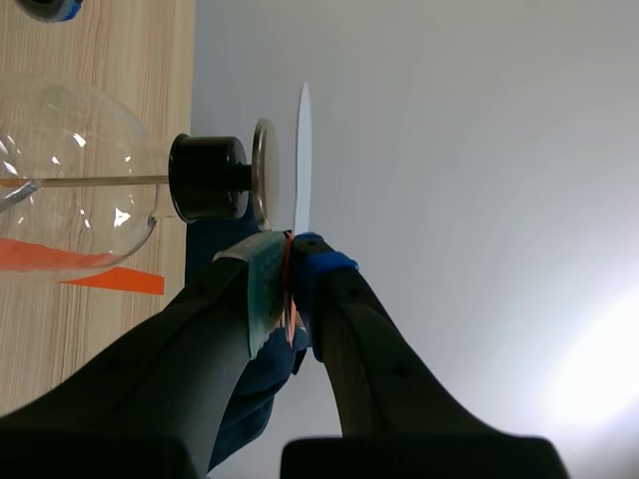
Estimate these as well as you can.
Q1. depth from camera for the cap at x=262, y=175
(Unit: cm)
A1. About 15.7 cm

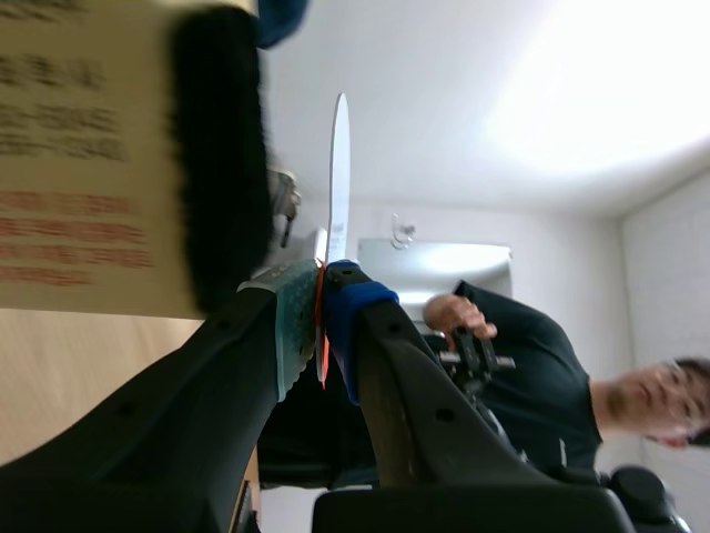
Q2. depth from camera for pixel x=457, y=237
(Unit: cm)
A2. About 256.1 cm

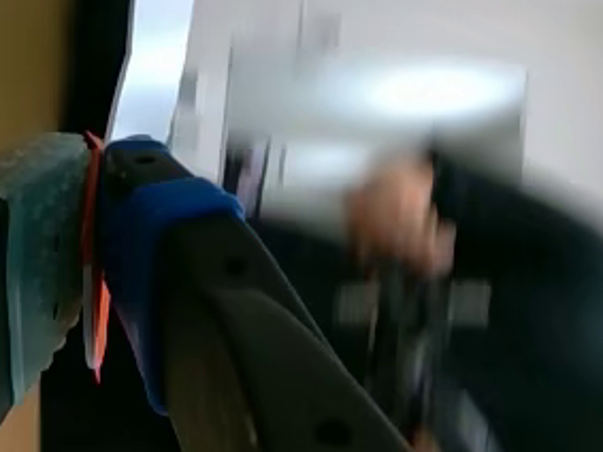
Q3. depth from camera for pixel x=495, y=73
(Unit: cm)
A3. About 257.5 cm

